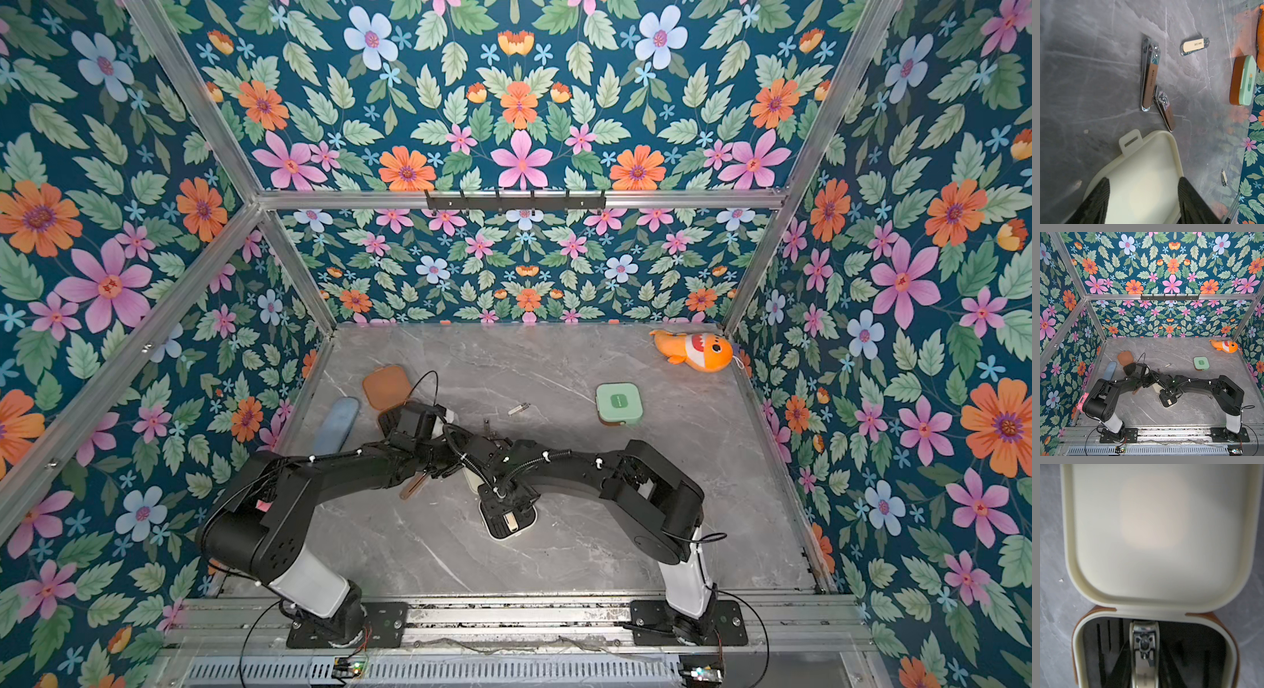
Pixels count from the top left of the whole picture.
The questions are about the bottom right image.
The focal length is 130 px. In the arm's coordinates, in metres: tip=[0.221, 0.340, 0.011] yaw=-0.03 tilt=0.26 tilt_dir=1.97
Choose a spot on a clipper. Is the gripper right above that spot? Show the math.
Clipper: at (1144, 643)
Spot straight below the gripper: (1139, 650)
Gap right in the picture ≈ 0.004 m
Gap up in the picture ≈ 0.018 m
Picture right, in the arm's axes = (cos(yaw), sin(yaw)) = (cos(-0.03), sin(-0.03)) = (1.000, -0.030)
Picture up, in the arm's axes = (-sin(yaw), cos(yaw)) = (0.030, 1.000)
Move = gap right × picture right + gap up × picture up = 0.004 × (1.000, -0.030) + 0.018 × (0.030, 1.000) = (0.005, 0.018) m
New position = tip + move = (0.221, 0.340) + (0.005, 0.018) = (0.226, 0.358) m
Distance to move = √(0.005² + 0.018²) = 0.019 m
Lined up (within 0.02 m)? 0.019 < 0.02, so yes
